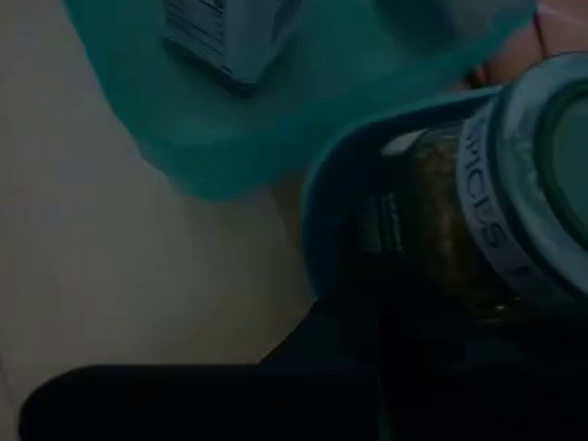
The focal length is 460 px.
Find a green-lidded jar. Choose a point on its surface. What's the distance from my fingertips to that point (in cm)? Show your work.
Where the fingertips would meet: pixel (379, 269), depth ≈ 10.9 cm
Green-lidded jar: pixel (564, 203), depth ≈ 7.7 cm
Ahead = object depth − fingertip depth = 7.7 − 10.9 = -3.2 cm
Right of the fingertips ≈ 2.8 cm
Down from the fingertips ≈ -1.6 cm
Total distance = √(ahead² + right² + down²) = √((-3.2)² + 2.8² + (-1.6)²) = 4.5 cm
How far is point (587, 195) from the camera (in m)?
0.079
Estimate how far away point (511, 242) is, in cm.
7.8
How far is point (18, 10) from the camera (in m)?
0.171
